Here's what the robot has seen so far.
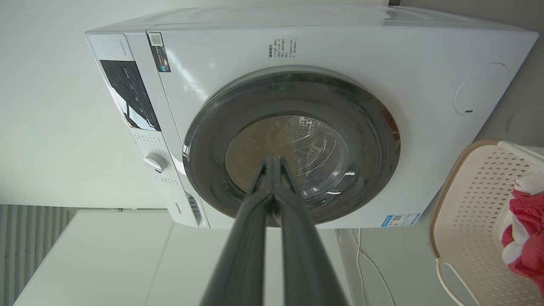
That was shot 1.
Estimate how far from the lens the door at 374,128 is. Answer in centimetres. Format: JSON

{"estimate_cm": 41.1}

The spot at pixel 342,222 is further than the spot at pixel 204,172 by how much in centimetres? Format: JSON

{"estimate_cm": 19.7}

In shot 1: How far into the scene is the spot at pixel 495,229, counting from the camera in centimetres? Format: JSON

{"estimate_cm": 45.2}

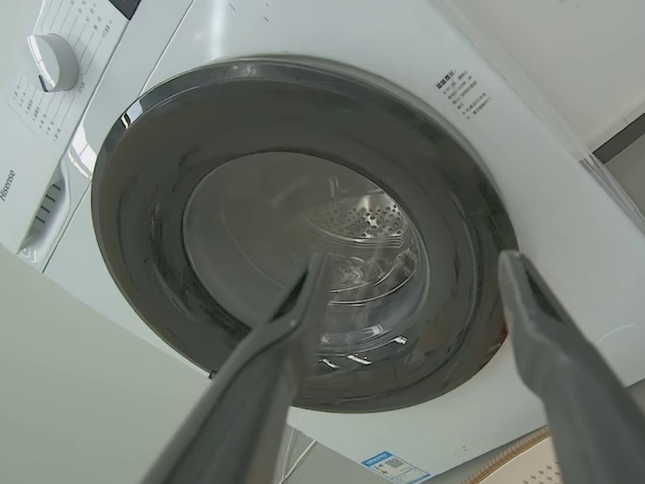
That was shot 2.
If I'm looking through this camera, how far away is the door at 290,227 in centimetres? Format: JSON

{"estimate_cm": 58.4}

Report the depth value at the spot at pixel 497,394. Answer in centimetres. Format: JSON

{"estimate_cm": 60.1}

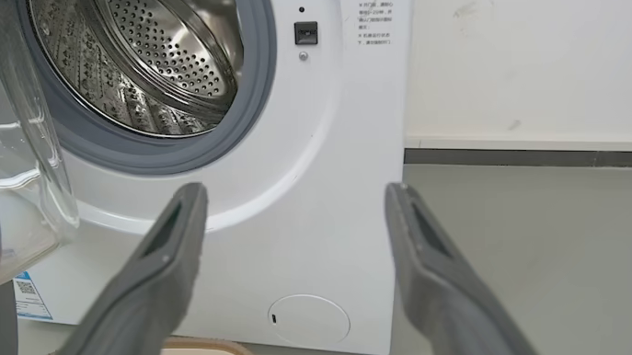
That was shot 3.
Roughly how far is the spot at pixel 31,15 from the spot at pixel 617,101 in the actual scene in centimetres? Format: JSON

{"estimate_cm": 111.4}

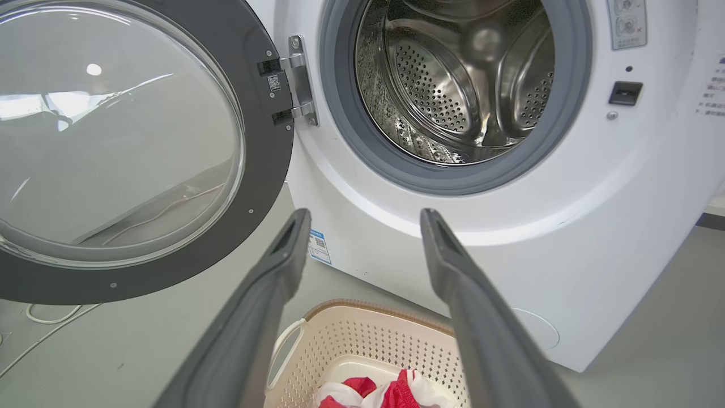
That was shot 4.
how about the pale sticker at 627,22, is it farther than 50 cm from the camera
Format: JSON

{"estimate": false}

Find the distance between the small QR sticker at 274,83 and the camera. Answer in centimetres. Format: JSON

{"estimate_cm": 41.9}

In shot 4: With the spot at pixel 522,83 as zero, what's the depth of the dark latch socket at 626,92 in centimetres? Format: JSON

{"estimate_cm": -35.8}

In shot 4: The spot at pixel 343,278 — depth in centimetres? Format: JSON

{"estimate_cm": 72.9}

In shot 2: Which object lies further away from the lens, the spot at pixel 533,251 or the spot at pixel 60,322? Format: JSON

{"estimate": "spot at pixel 60,322"}

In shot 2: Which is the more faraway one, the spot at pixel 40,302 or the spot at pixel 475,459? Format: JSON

{"estimate": "spot at pixel 40,302"}

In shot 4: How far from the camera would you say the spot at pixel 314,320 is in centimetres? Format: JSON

{"estimate_cm": 48.1}

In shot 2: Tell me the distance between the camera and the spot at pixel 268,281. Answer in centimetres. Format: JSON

{"estimate_cm": 63.7}

